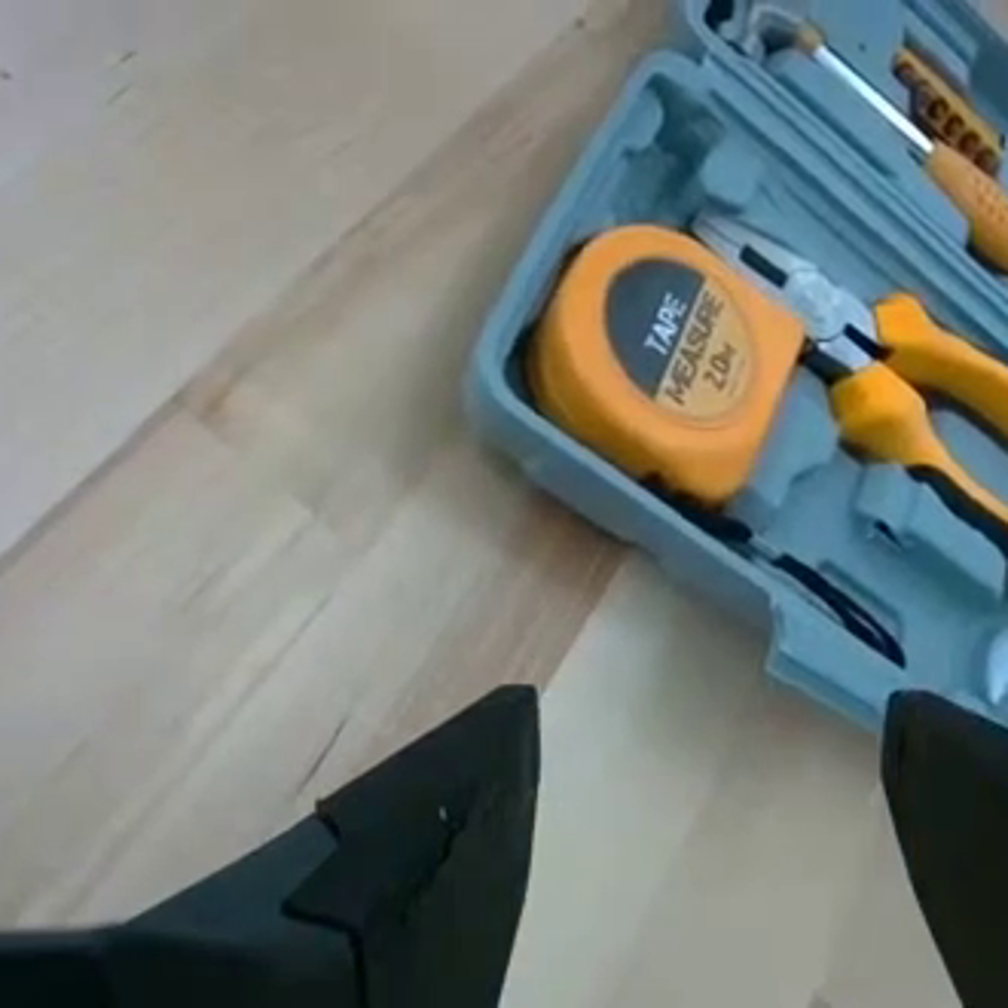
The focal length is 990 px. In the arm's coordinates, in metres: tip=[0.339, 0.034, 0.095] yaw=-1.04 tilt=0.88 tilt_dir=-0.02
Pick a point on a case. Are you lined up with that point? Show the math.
Case: pixel (737, 135)
Spot straight below the gripper: (414, 821)
Offset right in the picture ≈ 0.063 m
Offset up in the picture ≈ 0.177 m
Picture right, in the arm's axes = (cos(yaw), sin(yaw)) = (cos(-1.04), sin(-1.04)) = (0.506, -0.862)
Picture up, in the arm's axes = (-sin(yaw), cos(yaw)) = (0.862, 0.506)
Move = offset right * picture right + offset up * picture up = 0.063 * (0.506, -0.862) + 0.177 * (0.862, 0.506) = (0.184, 0.035) m
Target = tip + move = (0.339, 0.034) + (0.184, 0.035) = (0.523, 0.069) m
Distance to move = sqrt(0.184^2 + 0.035^2) = 0.187 m
Lined up (within 0.02 m)? 0.187 >= 0.02, so no
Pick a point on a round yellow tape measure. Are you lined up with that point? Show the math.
Round yellow tape measure: pixel (670, 346)
Spot straight below the gripper: (414, 821)
Offset right in the picture ≈ 0.039 m
Offset up in the picture ≈ 0.102 m
Picture right, in the arm's axes = (cos(yaw), sin(yaw)) = (cos(-1.04), sin(-1.04)) = (0.506, -0.862)
Picture up, in the arm's axes = (-sin(yaw), cos(yaw)) = (0.862, 0.506)
Move = offset right * picture right + offset up * picture up = 0.039 * (0.506, -0.862) + 0.102 * (0.862, 0.506) = (0.108, 0.018) m
Target = tip + move = (0.339, 0.034) + (0.108, 0.018) = (0.447, 0.052) m
Distance to move = sqrt(0.108^2 + 0.018^2) = 0.109 m
Lined up (within 0.02 m)? 0.109 >= 0.02, so no
